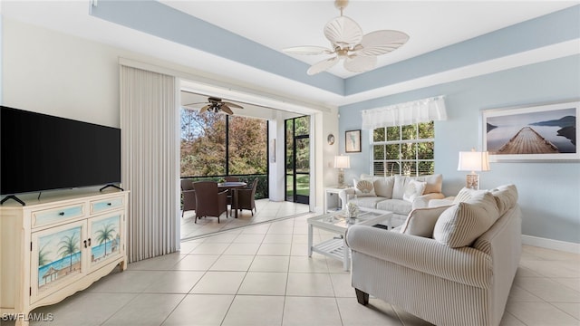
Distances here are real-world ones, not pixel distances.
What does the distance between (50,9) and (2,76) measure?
28.3 inches

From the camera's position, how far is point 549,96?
3.13 metres

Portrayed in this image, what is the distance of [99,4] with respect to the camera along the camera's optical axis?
2189 mm

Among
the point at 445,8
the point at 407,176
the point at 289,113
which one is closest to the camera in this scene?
the point at 445,8

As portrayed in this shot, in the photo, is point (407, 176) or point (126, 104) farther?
point (407, 176)

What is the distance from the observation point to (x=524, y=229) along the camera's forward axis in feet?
11.0

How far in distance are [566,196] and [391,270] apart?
310 cm

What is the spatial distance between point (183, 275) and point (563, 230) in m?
4.67

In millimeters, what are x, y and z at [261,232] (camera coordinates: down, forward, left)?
(1158, 3975, 477)

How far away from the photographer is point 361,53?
252 centimetres

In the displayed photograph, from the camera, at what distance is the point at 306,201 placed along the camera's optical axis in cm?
667

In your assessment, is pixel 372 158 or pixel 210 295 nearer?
pixel 210 295

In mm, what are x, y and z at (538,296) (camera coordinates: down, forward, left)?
(1136, 2021, -2114)

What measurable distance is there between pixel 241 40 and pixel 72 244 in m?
2.92

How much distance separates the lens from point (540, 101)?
3.18 m

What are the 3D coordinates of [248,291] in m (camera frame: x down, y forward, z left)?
(1.16, 2.16, 0.37)

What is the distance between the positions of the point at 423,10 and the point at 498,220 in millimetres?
2305

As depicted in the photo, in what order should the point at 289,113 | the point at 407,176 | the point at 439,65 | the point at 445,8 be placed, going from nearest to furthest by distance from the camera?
the point at 445,8 < the point at 439,65 < the point at 407,176 < the point at 289,113

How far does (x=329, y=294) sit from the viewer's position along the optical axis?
2.09 meters

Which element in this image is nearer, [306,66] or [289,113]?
[306,66]

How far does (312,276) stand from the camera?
243 cm

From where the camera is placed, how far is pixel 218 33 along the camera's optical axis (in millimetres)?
3023

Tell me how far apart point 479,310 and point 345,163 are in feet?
12.8
